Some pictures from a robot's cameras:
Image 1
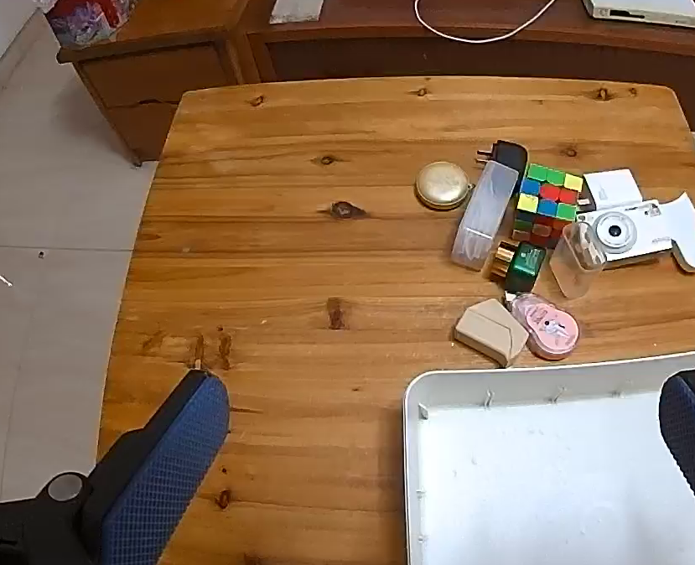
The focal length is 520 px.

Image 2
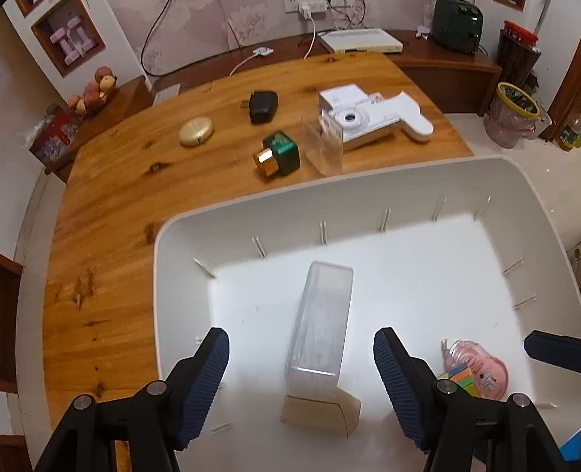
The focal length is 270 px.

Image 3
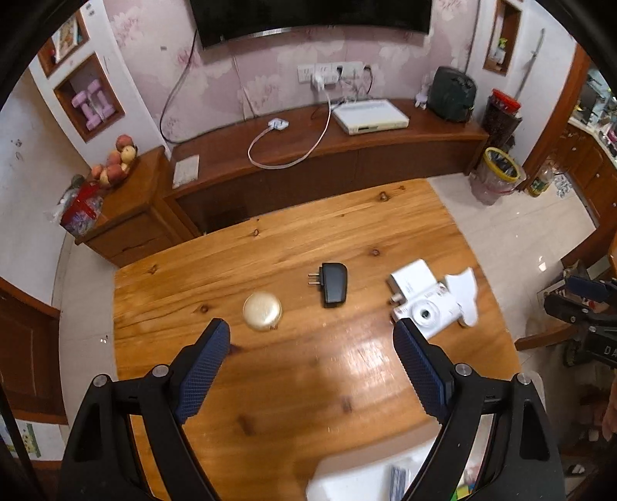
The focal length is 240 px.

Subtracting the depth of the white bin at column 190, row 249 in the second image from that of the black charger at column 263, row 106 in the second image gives 0.114 metres.
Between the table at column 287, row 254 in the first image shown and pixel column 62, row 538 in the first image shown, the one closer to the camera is pixel column 62, row 538 in the first image shown.
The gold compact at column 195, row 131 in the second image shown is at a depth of 0.335 metres.
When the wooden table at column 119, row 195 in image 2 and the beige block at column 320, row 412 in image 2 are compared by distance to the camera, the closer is the beige block.
